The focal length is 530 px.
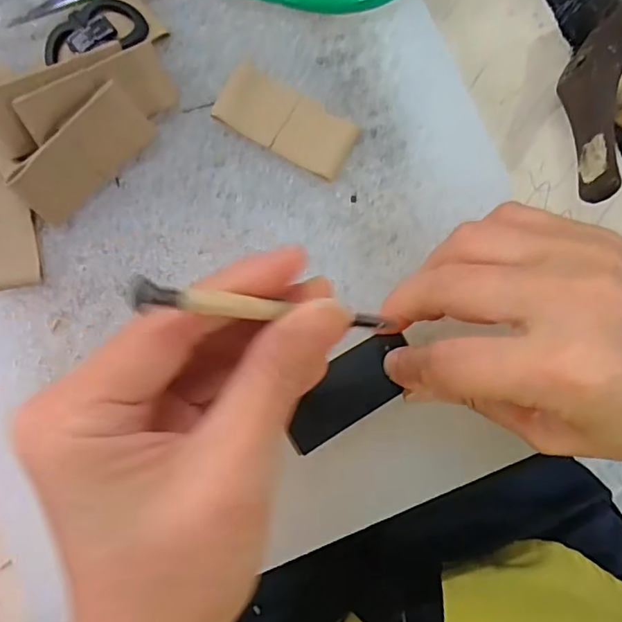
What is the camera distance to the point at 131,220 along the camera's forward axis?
235mm

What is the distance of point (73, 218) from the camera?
0.768ft

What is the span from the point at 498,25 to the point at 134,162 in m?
0.191

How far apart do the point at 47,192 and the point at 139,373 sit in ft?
0.430

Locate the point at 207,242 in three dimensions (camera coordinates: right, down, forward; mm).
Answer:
(-46, -30, 234)

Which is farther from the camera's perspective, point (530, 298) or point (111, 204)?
point (111, 204)

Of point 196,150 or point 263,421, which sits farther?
point 196,150

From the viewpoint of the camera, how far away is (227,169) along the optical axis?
237 mm

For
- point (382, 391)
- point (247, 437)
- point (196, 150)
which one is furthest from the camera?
point (196, 150)

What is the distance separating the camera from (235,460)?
0.438 ft

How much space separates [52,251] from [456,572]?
28.0cm

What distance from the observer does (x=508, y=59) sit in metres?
0.264

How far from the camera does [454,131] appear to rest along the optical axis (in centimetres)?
23.9

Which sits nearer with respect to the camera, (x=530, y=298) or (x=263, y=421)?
(x=263, y=421)

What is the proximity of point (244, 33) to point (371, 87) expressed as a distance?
64mm

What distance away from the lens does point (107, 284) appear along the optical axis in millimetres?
231

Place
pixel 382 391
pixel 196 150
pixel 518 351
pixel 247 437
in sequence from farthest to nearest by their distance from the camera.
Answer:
pixel 196 150, pixel 382 391, pixel 518 351, pixel 247 437

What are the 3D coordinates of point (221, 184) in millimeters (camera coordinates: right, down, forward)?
(-40, -56, 236)

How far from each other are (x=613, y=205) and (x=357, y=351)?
147 millimetres

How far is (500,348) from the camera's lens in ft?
0.546

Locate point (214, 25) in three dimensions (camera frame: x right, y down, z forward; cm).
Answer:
(-4.4, -13.1, 24.5)

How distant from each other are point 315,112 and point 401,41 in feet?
0.173

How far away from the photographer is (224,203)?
235 millimetres
